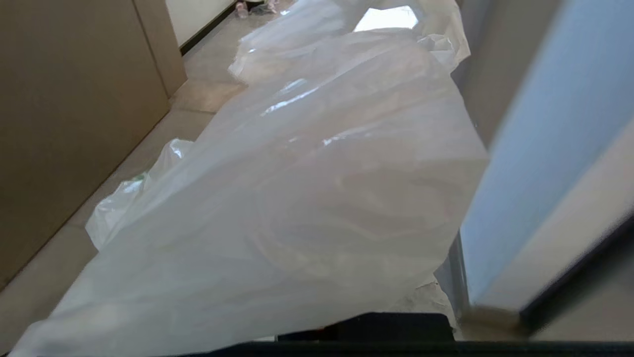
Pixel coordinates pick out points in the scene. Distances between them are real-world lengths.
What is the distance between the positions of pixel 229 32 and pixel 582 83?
188.7 centimetres

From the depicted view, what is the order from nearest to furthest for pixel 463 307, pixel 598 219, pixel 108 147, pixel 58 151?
pixel 598 219, pixel 463 307, pixel 58 151, pixel 108 147

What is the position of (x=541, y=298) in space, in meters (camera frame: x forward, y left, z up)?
(0.616, -0.434, -0.229)

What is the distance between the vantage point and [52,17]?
802mm

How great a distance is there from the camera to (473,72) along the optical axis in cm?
90.9

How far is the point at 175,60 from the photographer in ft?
4.531

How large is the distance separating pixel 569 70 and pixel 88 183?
119.5 cm

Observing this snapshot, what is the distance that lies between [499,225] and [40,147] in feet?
3.594

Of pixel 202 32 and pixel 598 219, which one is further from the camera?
pixel 202 32

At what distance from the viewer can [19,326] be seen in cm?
71.9

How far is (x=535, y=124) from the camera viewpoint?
0.552 meters

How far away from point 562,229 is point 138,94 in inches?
49.48

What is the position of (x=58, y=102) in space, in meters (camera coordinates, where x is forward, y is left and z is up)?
(0.844, 0.686, 0.206)

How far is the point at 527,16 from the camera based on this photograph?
0.627 m

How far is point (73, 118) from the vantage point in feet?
2.928

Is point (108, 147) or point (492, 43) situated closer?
point (492, 43)

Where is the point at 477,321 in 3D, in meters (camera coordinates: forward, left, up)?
(0.715, -0.360, -0.317)

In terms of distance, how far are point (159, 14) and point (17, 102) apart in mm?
686

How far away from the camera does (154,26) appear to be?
3.971 feet

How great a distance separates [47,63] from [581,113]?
1.125 metres

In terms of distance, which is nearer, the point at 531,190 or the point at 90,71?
the point at 531,190

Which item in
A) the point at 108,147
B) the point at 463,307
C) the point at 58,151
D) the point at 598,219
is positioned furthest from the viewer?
the point at 108,147

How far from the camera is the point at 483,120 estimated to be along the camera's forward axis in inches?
30.67
